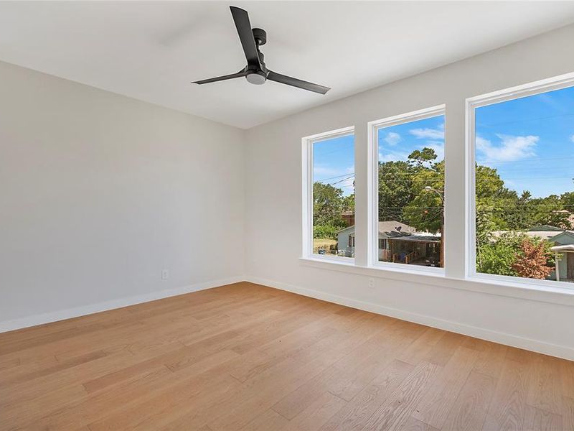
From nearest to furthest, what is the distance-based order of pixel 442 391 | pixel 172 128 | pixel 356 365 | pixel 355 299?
pixel 442 391
pixel 356 365
pixel 355 299
pixel 172 128

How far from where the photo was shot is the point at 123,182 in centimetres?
392

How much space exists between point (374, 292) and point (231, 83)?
3064mm

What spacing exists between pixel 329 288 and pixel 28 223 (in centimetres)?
361

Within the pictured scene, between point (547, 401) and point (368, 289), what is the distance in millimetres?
1900

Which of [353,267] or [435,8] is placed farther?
[353,267]

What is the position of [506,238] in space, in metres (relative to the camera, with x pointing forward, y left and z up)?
(2.65, -2.14, -0.22)

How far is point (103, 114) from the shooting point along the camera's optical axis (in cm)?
374

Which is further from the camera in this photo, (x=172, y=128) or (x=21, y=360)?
(x=172, y=128)

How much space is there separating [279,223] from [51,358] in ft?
10.1

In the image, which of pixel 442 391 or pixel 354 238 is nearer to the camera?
pixel 442 391

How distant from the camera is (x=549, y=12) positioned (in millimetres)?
2091

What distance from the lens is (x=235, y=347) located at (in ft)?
8.70

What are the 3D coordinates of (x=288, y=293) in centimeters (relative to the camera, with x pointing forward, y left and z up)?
(440, -3, -121)

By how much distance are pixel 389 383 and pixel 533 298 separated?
4.98 feet

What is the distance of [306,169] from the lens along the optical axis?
4439 mm

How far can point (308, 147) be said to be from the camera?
445 centimetres

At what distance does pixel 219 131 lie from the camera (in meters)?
4.99

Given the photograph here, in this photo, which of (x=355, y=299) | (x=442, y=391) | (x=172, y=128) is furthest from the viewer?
(x=172, y=128)

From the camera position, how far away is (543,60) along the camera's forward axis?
234 cm

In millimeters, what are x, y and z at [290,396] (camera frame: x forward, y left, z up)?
(1911, -27, -1221)

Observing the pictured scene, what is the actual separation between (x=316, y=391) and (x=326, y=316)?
143cm

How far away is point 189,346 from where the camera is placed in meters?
2.70
